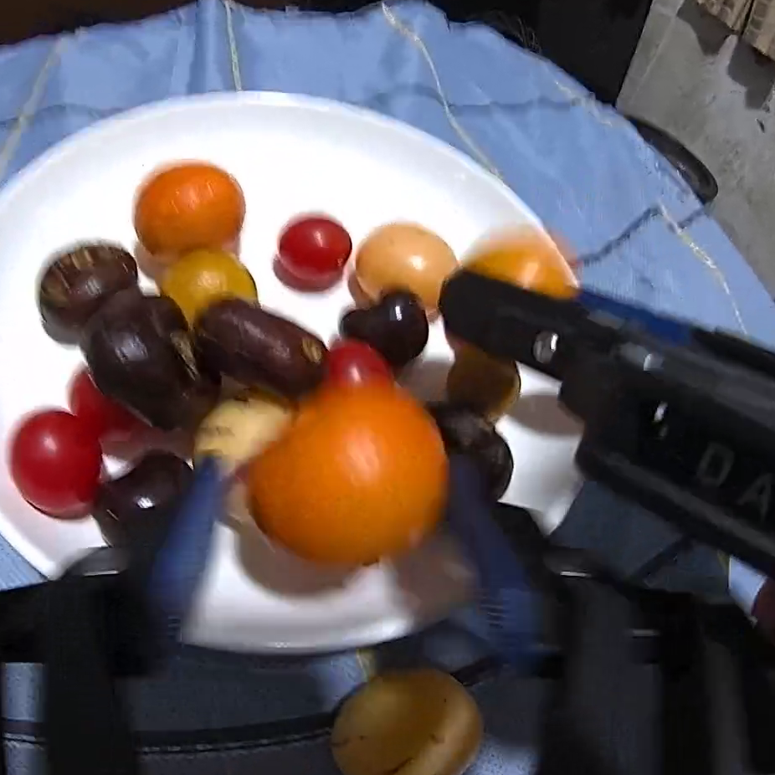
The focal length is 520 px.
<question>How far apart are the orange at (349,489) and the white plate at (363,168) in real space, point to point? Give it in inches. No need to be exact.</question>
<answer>8 inches.</answer>
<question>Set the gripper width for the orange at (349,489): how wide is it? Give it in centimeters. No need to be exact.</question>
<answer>4 centimeters.</answer>
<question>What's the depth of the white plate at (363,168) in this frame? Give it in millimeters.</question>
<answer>256 millimeters.</answer>
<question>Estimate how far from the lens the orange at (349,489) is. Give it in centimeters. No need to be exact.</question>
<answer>9 centimeters.</answer>
